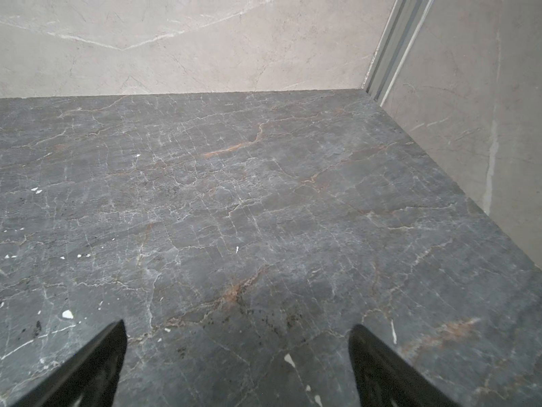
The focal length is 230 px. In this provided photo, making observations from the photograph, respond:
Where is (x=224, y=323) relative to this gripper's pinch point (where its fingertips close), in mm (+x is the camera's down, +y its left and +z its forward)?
(31, 20, 71)

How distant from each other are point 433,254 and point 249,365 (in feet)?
0.61

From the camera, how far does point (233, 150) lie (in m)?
0.29

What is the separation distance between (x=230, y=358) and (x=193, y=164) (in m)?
0.20

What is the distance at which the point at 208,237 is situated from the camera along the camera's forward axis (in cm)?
20.7

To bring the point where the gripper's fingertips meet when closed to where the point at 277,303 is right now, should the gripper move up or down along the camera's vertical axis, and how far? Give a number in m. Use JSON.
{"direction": "down", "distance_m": 0.022}

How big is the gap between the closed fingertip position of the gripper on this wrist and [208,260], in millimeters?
108

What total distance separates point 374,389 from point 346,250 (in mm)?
139

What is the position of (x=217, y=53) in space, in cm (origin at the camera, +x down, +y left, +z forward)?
(-23.4, 9.0, 37.1)

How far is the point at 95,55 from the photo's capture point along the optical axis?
327mm

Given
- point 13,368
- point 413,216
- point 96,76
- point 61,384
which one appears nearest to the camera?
point 61,384

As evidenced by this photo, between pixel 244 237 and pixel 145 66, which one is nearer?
pixel 244 237

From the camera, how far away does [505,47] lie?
30.6 cm

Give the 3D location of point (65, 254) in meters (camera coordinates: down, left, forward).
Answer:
(0.042, 0.179, 0.175)

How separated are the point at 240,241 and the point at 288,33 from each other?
343mm

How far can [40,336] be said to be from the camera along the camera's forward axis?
0.448ft

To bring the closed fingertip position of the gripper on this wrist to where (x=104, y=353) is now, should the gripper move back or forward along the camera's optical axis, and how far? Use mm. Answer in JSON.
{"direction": "back", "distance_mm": 23}

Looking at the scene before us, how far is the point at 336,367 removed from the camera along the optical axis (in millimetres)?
159

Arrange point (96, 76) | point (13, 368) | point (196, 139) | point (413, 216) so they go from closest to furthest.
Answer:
1. point (13, 368)
2. point (413, 216)
3. point (196, 139)
4. point (96, 76)

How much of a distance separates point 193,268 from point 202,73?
0.33 metres

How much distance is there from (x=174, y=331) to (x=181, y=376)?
0.087ft

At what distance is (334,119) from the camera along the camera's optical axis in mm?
370

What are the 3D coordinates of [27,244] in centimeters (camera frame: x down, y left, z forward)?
(3.4, 21.7, 17.5)

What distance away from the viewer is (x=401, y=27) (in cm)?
40.4

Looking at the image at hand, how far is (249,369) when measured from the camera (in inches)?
5.87

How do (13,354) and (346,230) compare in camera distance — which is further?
(346,230)

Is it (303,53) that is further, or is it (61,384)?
(303,53)
